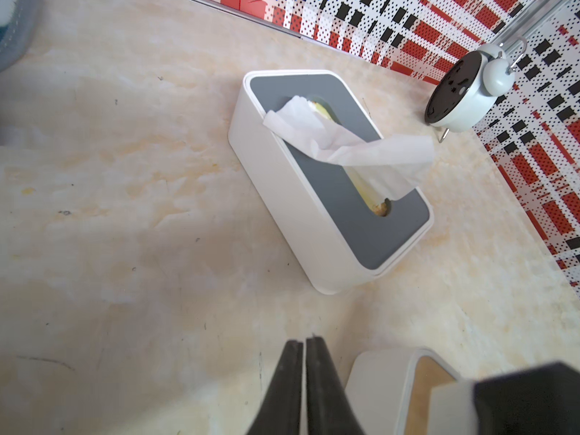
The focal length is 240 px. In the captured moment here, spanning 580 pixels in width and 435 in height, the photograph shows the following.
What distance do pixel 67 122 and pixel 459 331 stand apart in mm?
398

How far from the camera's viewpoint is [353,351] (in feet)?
0.657

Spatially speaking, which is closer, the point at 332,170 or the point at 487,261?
the point at 332,170

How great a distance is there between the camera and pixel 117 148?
0.619ft

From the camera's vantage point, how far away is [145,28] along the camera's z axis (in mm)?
249

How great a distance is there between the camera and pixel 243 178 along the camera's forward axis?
0.735 ft

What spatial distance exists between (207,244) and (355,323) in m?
0.138

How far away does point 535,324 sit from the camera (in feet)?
1.092

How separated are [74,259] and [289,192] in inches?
5.42

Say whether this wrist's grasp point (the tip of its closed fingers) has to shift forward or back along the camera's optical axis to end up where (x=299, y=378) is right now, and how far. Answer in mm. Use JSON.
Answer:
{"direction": "back", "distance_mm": 21}

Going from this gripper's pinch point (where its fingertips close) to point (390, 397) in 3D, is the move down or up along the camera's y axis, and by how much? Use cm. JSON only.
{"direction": "down", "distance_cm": 5.1}

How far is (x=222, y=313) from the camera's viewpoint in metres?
0.172

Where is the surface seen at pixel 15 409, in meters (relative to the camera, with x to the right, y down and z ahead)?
(-0.126, 0.082, 0.120)

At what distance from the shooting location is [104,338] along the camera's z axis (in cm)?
14.2

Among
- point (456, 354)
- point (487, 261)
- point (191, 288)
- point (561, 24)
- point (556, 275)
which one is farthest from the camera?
point (561, 24)

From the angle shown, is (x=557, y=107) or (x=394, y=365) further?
(x=557, y=107)

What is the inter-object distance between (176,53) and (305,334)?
0.916ft

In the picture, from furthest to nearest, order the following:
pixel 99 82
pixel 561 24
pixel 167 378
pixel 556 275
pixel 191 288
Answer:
1. pixel 561 24
2. pixel 556 275
3. pixel 99 82
4. pixel 191 288
5. pixel 167 378

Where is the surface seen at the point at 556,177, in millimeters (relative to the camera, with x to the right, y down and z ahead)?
(562, -80, 484)

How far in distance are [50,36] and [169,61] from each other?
0.084m

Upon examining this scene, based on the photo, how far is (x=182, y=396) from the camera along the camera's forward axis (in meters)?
0.145

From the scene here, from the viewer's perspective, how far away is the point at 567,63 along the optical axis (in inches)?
18.04

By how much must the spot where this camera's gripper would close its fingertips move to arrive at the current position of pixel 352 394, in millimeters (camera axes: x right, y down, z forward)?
(40, 68, 77)

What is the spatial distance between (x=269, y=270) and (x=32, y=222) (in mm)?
147

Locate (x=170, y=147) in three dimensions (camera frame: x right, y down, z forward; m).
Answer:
(-0.098, -0.054, 0.207)

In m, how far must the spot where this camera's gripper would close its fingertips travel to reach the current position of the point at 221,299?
0.095

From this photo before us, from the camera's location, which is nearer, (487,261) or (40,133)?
(40,133)
